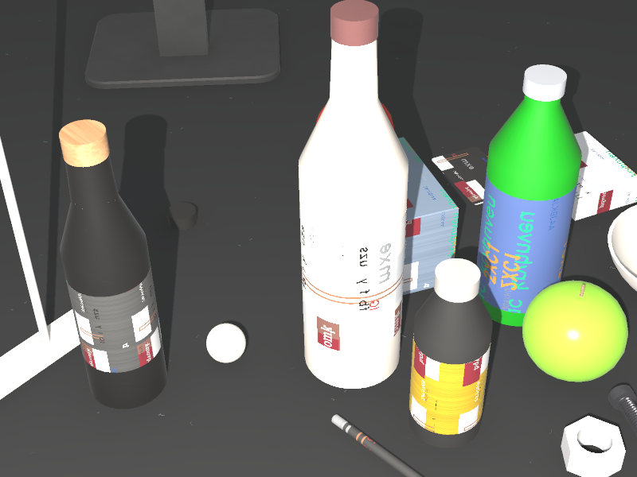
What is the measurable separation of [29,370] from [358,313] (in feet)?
0.869

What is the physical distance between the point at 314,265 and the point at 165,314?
187 millimetres

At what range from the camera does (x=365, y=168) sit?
686 mm

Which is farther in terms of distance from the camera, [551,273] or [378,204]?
[551,273]

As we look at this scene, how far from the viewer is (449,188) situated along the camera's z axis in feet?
3.311

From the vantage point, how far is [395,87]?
115.8cm

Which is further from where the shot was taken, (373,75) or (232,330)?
(232,330)

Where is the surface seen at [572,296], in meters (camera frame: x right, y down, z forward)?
(0.189, 0.043, 0.778)

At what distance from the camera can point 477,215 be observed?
974 millimetres

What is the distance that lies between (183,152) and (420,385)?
435 millimetres

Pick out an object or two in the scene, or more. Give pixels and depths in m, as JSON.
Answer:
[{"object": "monitor", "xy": [184, 47], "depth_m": 1.194}]

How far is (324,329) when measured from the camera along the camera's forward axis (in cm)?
77.6

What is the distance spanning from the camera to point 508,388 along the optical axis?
0.804 metres

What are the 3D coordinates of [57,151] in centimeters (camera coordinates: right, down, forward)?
(-26.7, -8.9, 106.9)

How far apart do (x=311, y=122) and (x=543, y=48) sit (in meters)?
0.311

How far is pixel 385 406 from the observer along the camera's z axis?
2.598ft

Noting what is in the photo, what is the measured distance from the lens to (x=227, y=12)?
1284 mm
